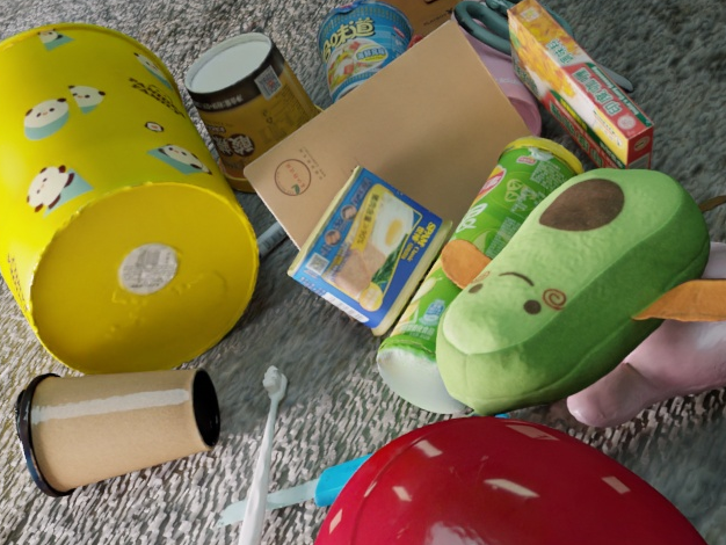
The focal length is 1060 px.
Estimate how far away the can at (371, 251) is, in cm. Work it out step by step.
Edges: (405, 194), (333, 306)
Real size across the line of sight ≈ 9.9 cm
Size in pixels = √((405 − 333)² + (306 − 194)²) = 133 px
Depth = focal length × real size ÷ size in pixels = 1060 × 9.9 ÷ 133 = 78.9 cm
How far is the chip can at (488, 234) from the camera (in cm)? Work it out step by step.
Edges: (541, 137), (410, 403)
Real size across the line of sight ≈ 21.2 cm
Size in pixels = √((541 − 410)² + (403 − 137)²) = 297 px
Depth = focal length × real size ÷ size in pixels = 1060 × 21.2 ÷ 297 = 75.7 cm
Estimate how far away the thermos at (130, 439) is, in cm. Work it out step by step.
Edges: (21, 445), (213, 386)
Real size across the line of sight ≈ 14.9 cm
Size in pixels = √((213 − 21)² + (445 − 386)²) = 201 px
Depth = focal length × real size ÷ size in pixels = 1060 × 14.9 ÷ 201 = 78.6 cm
